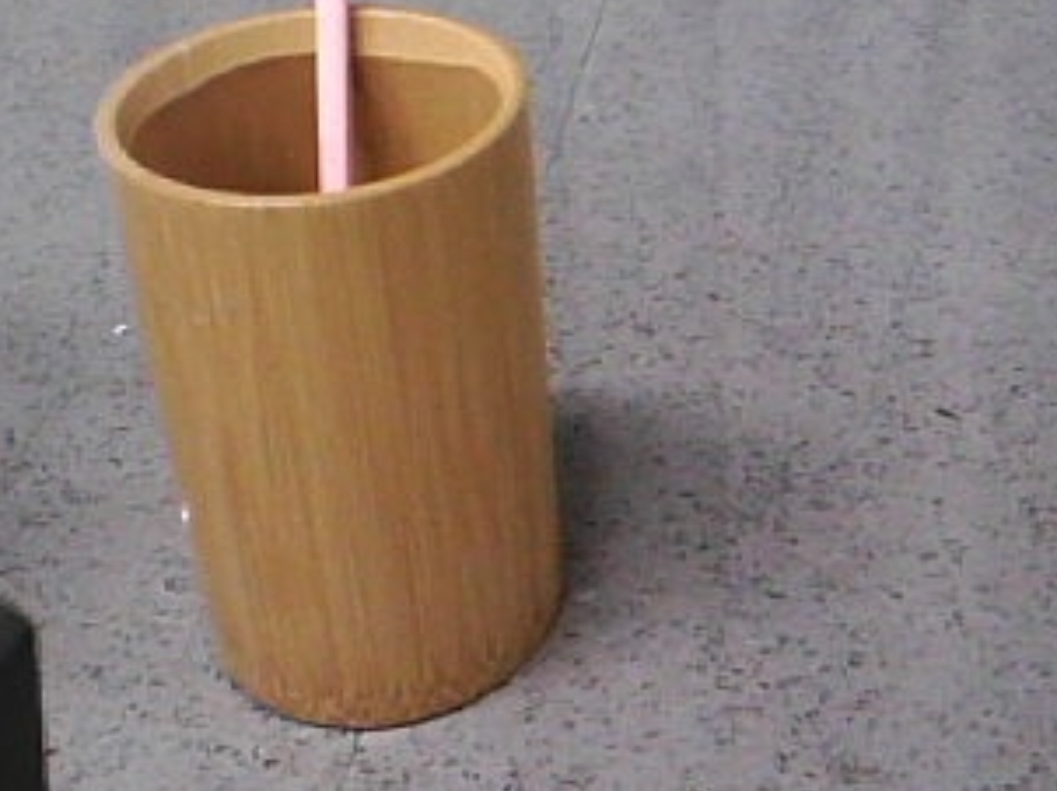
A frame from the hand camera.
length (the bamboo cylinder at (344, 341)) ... 5.8 inches
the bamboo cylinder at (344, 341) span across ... 3.0 inches
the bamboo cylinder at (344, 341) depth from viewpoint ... 12.1 inches
